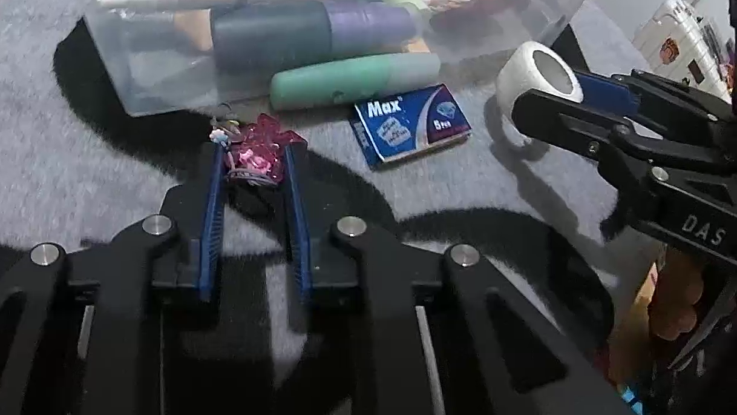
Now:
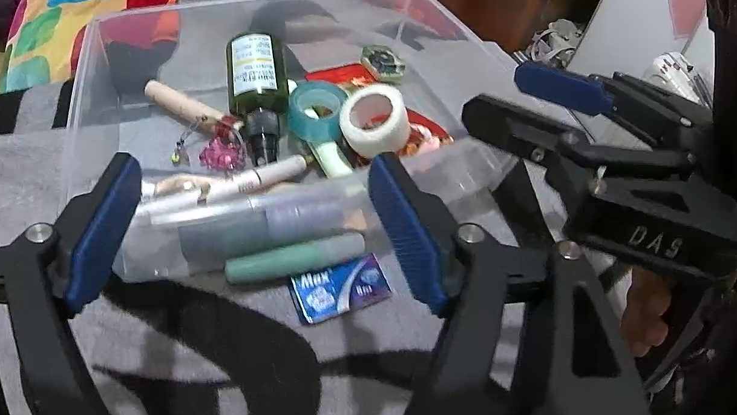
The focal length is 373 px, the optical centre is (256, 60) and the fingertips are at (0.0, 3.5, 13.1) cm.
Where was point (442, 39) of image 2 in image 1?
out of view
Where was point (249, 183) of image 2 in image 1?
out of view
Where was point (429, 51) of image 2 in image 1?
out of view
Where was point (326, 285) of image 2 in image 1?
[399, 116]
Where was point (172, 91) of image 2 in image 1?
out of view
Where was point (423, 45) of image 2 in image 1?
out of view
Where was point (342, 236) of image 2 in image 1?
[414, 54]
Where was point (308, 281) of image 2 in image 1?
[376, 110]
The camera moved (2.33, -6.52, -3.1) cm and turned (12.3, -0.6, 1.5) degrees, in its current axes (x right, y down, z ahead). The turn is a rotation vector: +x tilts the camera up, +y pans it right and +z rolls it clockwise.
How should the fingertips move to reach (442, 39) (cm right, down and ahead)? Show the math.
Same point in image 1: out of view, so can't triangulate
Depth ≈ 26.0 cm
Right of the camera ≈ 14.3 cm
Down from the camera ≈ -1.6 cm
Offset = (right, down, depth) − fingertips = (14.3, -1.6, 26.0) − (0.0, 3.5, 13.1) = (14.3, -5.1, 12.9) cm
Between the fingers? no
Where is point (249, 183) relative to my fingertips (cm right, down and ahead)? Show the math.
Same point in image 1: out of view, so can't triangulate
Depth ≈ 19.2 cm
Right of the camera ≈ -0.4 cm
Down from the camera ≈ 6.6 cm
Offset = (right, down, depth) − fingertips = (-0.4, 6.6, 19.2) − (0.0, 3.5, 13.1) = (-0.4, 3.1, 6.1) cm
Between the fingers? no
